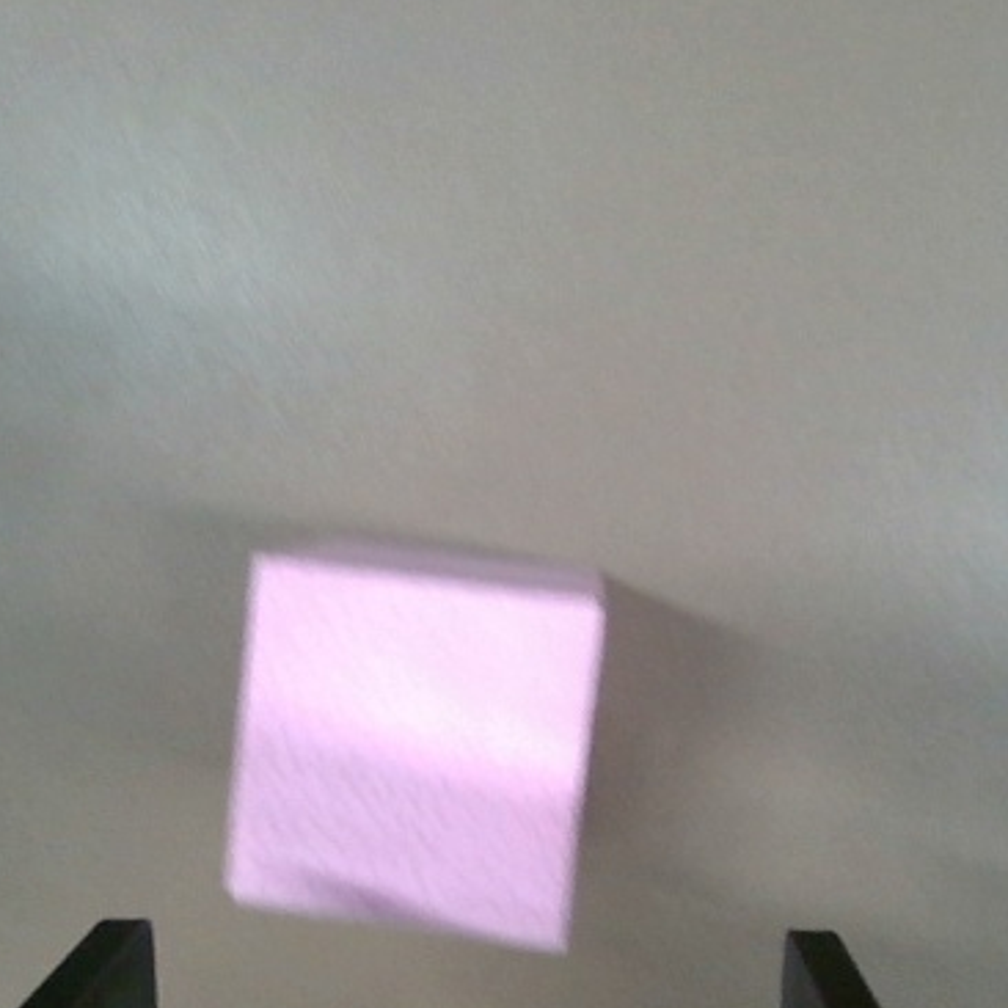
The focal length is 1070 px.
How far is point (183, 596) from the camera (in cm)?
24.3
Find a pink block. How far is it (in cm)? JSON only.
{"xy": [414, 684], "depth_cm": 17.9}
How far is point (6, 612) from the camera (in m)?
0.246
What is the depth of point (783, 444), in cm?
23.1
